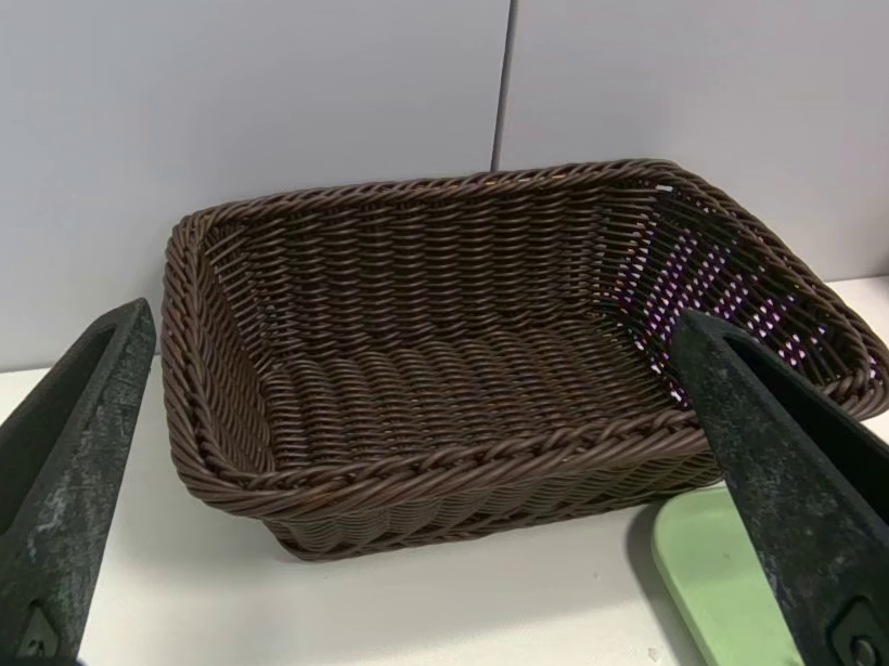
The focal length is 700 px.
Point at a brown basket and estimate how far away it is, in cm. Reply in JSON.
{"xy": [423, 392], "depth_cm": 40.1}
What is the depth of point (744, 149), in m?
0.412
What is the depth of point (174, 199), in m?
0.380
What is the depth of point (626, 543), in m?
0.335
